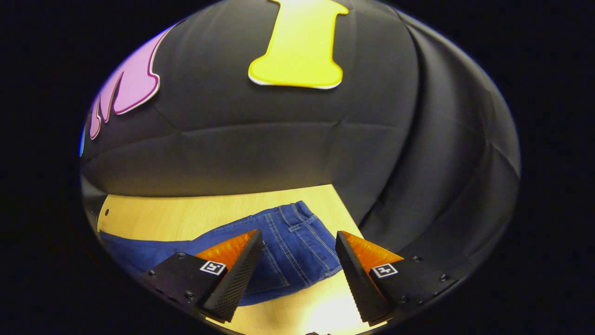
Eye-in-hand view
Point to the dark blue denim jeans, then give the depth in cm. Answer "NOT_FOUND" if you can't see it. Answer: (297,242), 22.1cm
please estimate depth for the point at (191,92)
Report lengths in cm. Answer: 14.8cm
Measure the straight-line distance from the point at (343,214) to the point at (421,191). Report lengths in cm. Answer: 28.2cm
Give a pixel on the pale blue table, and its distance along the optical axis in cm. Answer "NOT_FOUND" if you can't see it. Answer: NOT_FOUND
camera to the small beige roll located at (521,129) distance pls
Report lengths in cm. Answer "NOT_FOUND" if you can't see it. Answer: NOT_FOUND
